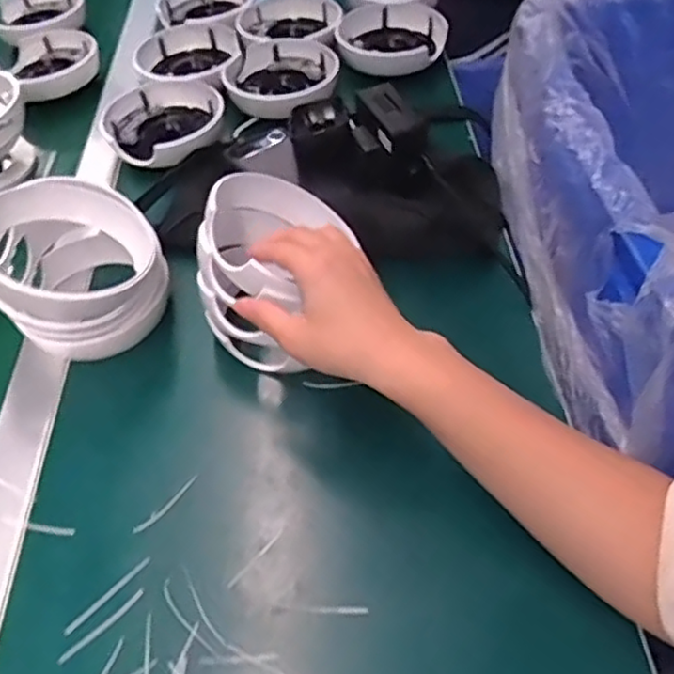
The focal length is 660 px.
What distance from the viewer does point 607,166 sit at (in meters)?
0.42

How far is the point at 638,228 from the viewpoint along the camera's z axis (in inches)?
15.04

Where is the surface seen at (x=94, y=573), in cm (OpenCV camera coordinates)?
(-14.3, 13.9, 38.4)

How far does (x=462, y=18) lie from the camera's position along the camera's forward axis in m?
1.18

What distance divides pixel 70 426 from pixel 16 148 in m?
0.36

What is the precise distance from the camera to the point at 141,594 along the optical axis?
374 mm

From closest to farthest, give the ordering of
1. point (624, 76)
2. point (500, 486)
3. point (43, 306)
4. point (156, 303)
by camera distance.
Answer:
point (500, 486) < point (43, 306) < point (156, 303) < point (624, 76)

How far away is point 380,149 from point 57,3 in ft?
1.89

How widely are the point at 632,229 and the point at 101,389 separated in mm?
366

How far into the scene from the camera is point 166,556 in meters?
0.39

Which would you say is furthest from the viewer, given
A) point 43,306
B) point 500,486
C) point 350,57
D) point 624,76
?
point 350,57

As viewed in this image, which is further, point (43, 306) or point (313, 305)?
point (43, 306)

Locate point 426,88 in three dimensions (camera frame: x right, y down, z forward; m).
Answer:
(0.097, -0.271, 0.720)

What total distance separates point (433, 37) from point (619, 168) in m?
0.40

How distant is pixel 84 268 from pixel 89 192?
95 mm

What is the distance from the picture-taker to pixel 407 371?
0.35 m

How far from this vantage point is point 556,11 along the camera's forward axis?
1.807 ft

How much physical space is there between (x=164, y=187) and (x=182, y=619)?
1.302 ft

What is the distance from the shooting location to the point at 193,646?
1.157ft

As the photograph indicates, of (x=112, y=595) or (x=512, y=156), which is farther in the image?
(x=512, y=156)

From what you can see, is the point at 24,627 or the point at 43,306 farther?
the point at 43,306

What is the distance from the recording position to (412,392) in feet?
1.16

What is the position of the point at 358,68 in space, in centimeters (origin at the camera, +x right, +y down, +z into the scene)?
(2.3, -28.8, 70.3)
